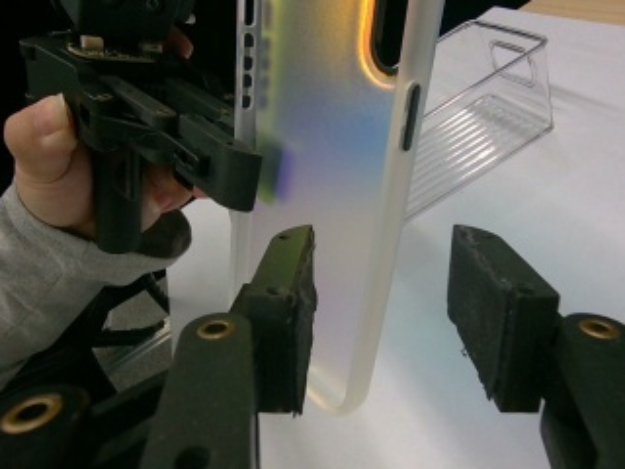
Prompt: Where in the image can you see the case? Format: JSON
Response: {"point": [334, 147]}

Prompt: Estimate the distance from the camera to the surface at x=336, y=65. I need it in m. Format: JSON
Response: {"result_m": 0.121}

